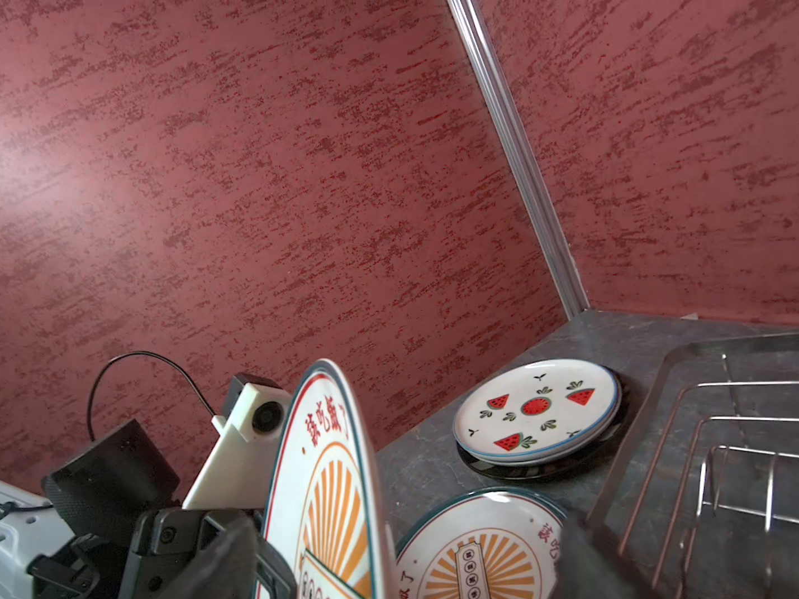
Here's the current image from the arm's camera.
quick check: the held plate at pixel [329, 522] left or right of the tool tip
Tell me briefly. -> left
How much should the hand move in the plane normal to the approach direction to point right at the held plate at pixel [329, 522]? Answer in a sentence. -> It's 2.6 cm left and 4.3 cm down in the gripper's frame.
